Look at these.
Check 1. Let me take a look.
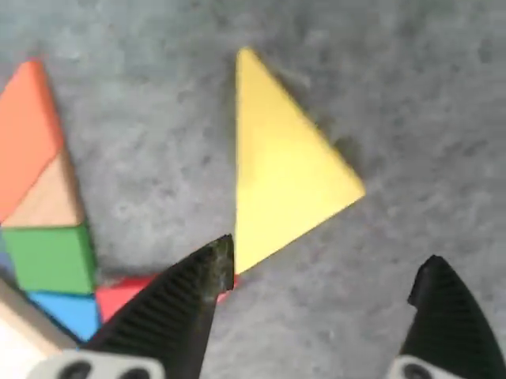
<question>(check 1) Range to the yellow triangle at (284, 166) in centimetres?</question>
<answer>14.1 centimetres.</answer>
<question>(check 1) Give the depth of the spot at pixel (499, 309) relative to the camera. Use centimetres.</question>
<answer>16.5 centimetres.</answer>
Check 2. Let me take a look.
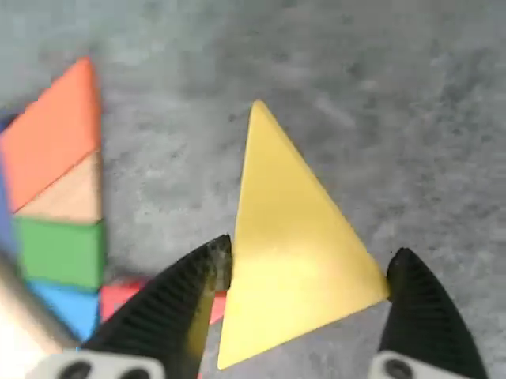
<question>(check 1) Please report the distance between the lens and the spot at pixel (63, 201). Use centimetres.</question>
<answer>15.7 centimetres.</answer>
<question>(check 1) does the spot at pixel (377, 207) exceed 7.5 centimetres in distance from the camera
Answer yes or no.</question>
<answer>Yes.</answer>
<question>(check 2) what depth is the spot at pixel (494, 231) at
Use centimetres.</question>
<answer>15.2 centimetres.</answer>
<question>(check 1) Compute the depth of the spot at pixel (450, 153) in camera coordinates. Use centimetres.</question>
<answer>13.7 centimetres.</answer>
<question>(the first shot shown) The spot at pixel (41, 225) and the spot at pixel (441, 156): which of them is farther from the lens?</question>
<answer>The spot at pixel (41, 225).</answer>
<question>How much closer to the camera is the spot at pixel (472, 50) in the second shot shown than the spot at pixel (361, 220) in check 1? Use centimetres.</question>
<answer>2.9 centimetres.</answer>
